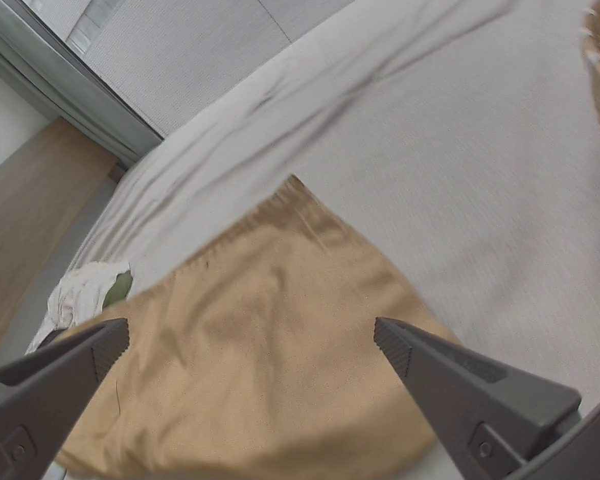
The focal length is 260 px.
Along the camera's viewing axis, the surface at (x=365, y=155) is 252mm out.
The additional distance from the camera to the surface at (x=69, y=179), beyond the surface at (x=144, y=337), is 614mm.
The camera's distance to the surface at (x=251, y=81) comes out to 741mm.
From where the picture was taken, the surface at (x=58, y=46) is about 671mm away.
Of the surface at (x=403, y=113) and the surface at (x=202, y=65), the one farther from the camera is the surface at (x=202, y=65).
